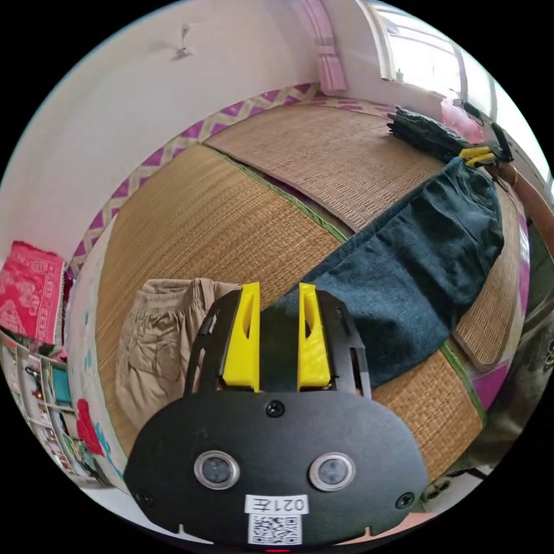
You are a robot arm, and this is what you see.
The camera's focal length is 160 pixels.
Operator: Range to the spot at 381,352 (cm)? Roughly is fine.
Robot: 23
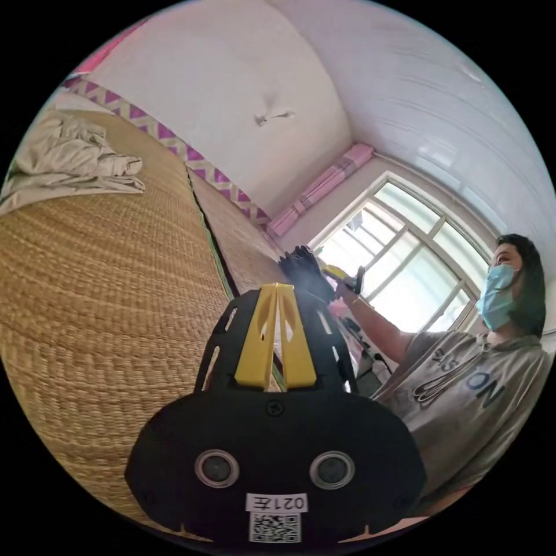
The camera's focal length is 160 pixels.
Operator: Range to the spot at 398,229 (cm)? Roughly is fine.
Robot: 195
